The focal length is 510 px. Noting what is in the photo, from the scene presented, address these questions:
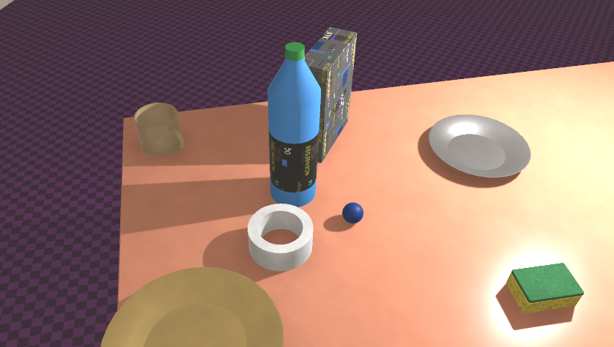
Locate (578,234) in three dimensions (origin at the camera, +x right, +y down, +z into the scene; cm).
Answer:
(49.5, 11.2, 92.7)

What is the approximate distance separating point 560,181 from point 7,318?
5.743ft

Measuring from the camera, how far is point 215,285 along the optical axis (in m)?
0.81

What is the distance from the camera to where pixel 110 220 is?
6.774 ft

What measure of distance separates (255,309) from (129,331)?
0.612 ft

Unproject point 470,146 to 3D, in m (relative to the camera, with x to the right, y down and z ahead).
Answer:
(0.354, -0.060, 1.102)

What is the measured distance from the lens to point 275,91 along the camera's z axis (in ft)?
2.65

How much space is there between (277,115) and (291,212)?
0.571ft

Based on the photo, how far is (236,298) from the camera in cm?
79.4

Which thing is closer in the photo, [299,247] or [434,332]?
[434,332]

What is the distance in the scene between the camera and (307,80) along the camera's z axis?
0.80 metres

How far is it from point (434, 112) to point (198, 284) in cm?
69.3

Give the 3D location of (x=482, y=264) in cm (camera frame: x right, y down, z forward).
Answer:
(30.1, 15.6, 87.0)

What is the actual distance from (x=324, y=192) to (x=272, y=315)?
301 millimetres

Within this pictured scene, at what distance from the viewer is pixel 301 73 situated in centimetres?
79.0

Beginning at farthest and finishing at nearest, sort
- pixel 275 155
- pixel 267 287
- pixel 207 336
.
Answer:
pixel 275 155, pixel 267 287, pixel 207 336

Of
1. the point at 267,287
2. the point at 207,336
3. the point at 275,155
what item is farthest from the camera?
the point at 275,155

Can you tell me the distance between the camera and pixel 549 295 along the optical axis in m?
0.78

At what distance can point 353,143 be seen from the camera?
43.43 inches

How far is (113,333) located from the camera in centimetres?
73.4

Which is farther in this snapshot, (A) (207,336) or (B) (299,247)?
(B) (299,247)

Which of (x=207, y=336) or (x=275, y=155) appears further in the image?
(x=275, y=155)

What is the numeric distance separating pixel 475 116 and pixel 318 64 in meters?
0.43
